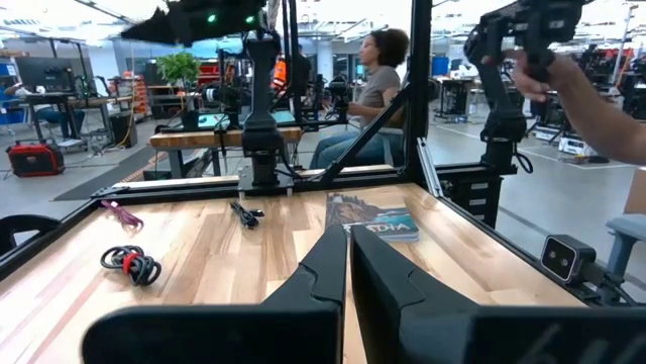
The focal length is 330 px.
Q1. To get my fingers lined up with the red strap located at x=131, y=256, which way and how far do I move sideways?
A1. 11.0 inches to the left

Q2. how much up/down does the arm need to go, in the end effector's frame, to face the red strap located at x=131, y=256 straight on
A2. 7.5 inches down

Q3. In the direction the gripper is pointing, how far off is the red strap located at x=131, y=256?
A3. 11.4 inches

